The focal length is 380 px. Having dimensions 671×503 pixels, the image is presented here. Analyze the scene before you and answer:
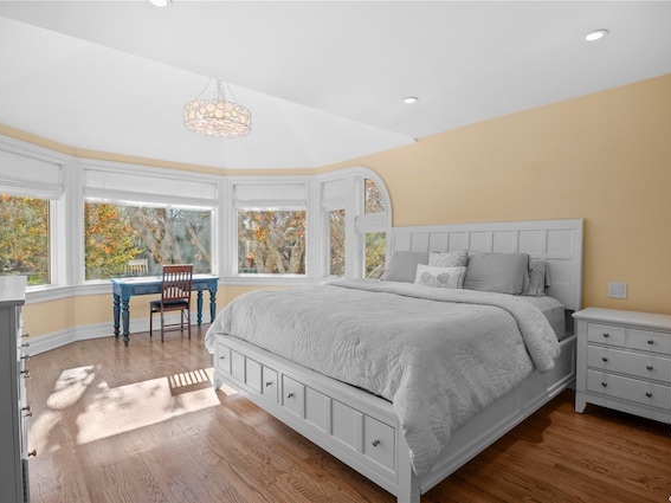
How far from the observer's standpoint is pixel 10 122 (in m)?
3.69

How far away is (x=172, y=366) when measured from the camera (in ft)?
12.0

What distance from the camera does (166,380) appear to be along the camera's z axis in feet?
10.7

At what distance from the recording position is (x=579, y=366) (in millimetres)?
2668

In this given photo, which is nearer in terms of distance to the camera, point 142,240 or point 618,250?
point 618,250

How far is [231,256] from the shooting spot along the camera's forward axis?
5.83m

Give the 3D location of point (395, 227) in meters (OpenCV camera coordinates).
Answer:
(0.72, -0.28, 4.56)

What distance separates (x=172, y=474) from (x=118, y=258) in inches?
150

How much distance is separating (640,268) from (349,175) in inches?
130

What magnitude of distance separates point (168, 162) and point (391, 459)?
4899mm

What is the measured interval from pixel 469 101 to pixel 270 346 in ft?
8.51

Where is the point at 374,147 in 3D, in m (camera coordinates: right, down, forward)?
(0.49, -1.31, 4.76)

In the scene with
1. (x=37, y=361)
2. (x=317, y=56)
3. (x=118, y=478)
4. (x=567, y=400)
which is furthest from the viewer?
(x=37, y=361)

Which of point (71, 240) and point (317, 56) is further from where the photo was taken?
point (71, 240)

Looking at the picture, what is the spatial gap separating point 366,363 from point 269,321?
3.09 ft

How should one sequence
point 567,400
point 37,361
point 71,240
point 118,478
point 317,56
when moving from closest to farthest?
point 118,478 → point 317,56 → point 567,400 → point 37,361 → point 71,240

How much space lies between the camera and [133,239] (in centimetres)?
512

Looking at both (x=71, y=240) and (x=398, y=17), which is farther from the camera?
(x=71, y=240)

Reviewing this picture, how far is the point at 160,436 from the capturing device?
7.71ft

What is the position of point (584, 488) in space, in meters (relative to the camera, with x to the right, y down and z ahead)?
(1.21, 1.15, 1.85)

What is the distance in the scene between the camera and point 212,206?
225 inches

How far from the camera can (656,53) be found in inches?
96.5

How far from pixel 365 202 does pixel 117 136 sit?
10.5 ft
